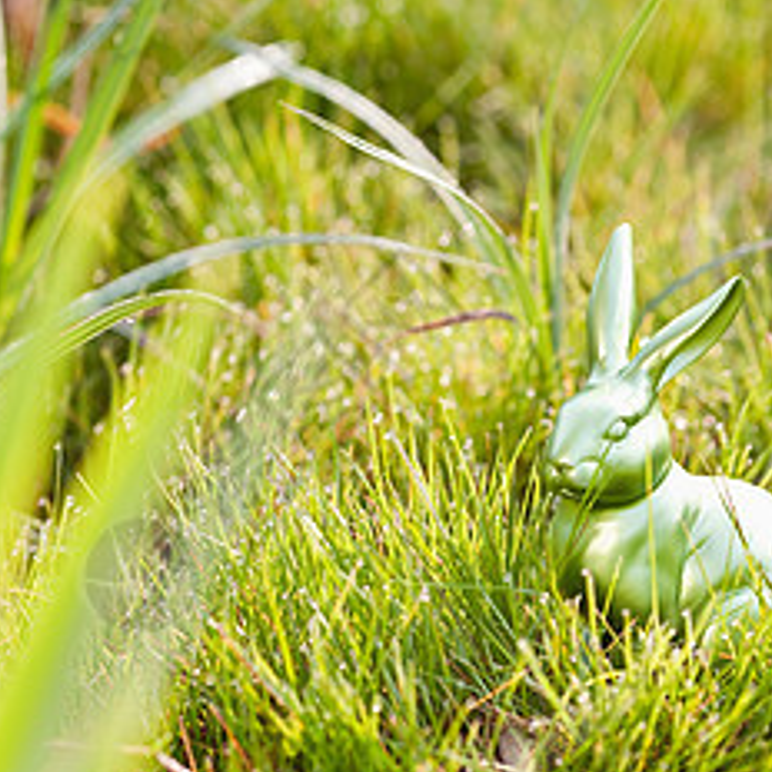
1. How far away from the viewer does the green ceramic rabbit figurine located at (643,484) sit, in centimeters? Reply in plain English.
Looking through the camera, the green ceramic rabbit figurine located at (643,484) is about 62.4 cm away.
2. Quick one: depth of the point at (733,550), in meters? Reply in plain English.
Relative to the camera, the point at (733,550) sits at a depth of 0.623 m.
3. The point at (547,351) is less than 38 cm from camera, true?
No.
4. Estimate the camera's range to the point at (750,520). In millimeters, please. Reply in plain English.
The distance from the camera to the point at (750,520) is 626 mm.
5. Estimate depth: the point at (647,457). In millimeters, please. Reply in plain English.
In this image, the depth of the point at (647,457) is roughly 611 mm.
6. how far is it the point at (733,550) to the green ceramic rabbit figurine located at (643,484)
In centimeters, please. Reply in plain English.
The distance from the point at (733,550) to the green ceramic rabbit figurine located at (643,484) is 3.0 cm.
